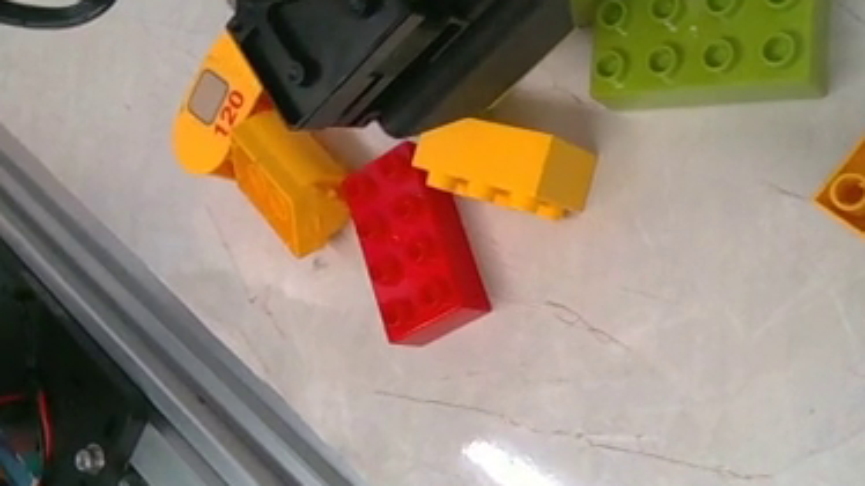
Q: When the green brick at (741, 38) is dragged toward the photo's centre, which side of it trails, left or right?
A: right
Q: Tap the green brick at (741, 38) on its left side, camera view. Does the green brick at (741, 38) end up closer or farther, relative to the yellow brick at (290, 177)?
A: farther
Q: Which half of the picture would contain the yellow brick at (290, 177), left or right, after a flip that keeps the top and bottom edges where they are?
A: right
